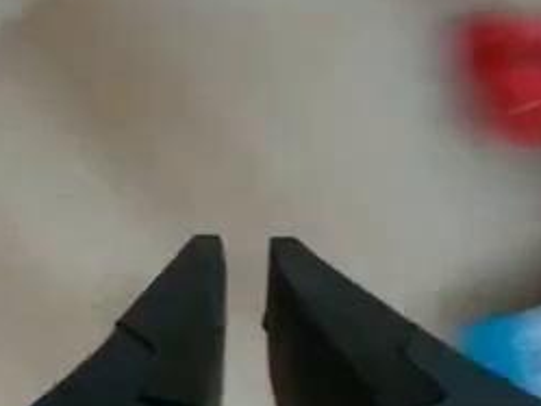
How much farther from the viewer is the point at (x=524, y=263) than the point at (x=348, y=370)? 0.132 meters
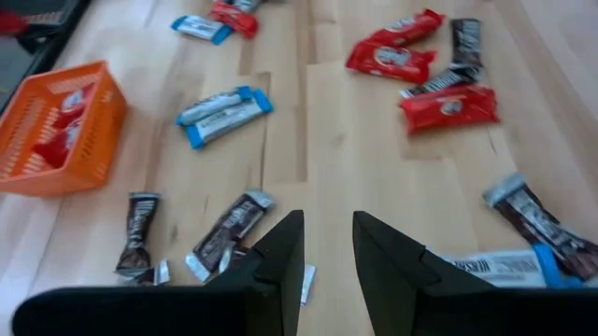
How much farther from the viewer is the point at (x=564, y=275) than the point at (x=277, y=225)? 0.112 meters
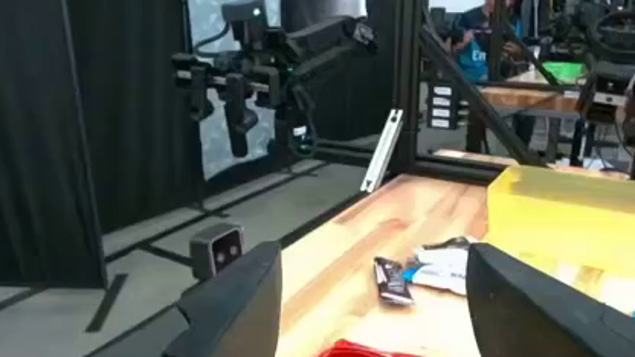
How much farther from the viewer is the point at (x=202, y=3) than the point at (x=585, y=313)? 2.805 meters
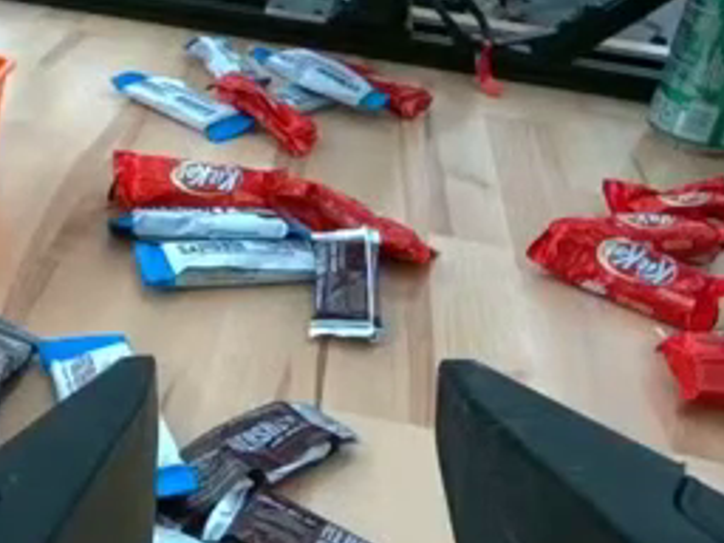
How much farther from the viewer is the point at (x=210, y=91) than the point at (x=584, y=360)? 0.188 meters
